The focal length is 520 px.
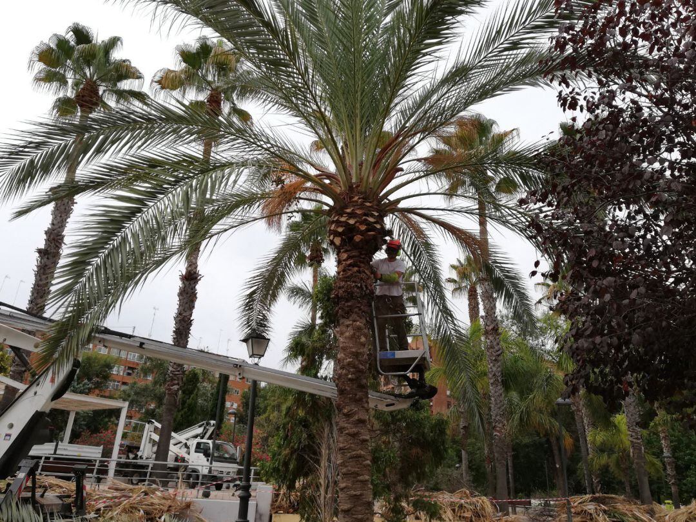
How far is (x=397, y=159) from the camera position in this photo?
8.30 meters

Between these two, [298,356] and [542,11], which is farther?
[298,356]

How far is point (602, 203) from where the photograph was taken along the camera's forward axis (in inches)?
223

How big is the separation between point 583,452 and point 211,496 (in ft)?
51.3

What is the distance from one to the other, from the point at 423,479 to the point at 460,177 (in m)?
6.45

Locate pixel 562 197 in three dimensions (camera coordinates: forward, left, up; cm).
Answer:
(603, -249, 74)

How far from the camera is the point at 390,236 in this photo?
28.6ft

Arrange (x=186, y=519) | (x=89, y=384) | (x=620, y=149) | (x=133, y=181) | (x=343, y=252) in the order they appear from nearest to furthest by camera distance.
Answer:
(x=620, y=149)
(x=133, y=181)
(x=343, y=252)
(x=186, y=519)
(x=89, y=384)

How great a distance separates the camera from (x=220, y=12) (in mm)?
6754

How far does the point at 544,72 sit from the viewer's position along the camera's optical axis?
7391mm

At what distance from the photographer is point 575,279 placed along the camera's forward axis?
5680mm

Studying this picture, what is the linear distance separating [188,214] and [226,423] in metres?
54.1

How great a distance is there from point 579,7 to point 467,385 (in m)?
6.65

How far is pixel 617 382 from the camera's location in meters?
6.02

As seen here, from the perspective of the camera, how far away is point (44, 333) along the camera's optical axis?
601cm

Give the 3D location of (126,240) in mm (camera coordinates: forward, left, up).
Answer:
(6016, 2562, 239)

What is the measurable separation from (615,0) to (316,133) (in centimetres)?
435

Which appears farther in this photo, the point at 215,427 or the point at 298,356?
the point at 215,427

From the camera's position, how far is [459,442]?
89.8 feet

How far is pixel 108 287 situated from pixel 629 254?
18.7ft

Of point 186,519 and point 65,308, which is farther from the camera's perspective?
point 186,519

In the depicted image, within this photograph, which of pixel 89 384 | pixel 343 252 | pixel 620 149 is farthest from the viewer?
pixel 89 384

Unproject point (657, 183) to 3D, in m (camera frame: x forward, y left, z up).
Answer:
(5.11, -3.04, 0.77)
